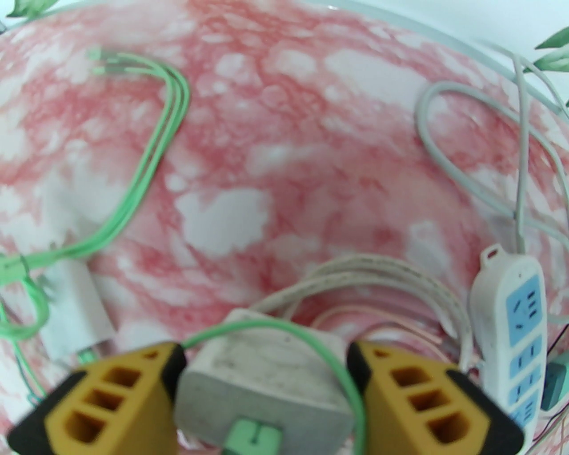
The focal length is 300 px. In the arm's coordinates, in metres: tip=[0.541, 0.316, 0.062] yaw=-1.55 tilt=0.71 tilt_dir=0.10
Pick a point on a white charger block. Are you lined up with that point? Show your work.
White charger block: pixel (262, 377)
Where the gripper would land if it went straight down: (274, 363)
Gap right in the image ≈ -0.002 m
Gap up in the image ≈ -0.001 m
Image right, in the arm's axes = (cos(yaw), sin(yaw)) = (cos(-1.55), sin(-1.55)) = (0.021, -1.000)
Image up, in the arm's axes = (-sin(yaw), cos(yaw)) = (1.000, 0.021)
Move = gap right · image right + gap up · image up = -0.002 · (0.021, -1.000) + (-0.001) · (1.000, 0.021) = (-0.001, 0.002) m
Target = tip + move = (0.541, 0.316) + (-0.001, 0.002) = (0.540, 0.318) m
Distance to move = √((-0.001)² + 0.002²) = 0.002 m
Lined up (within 0.02 m)? 0.002 < 0.02, so yes
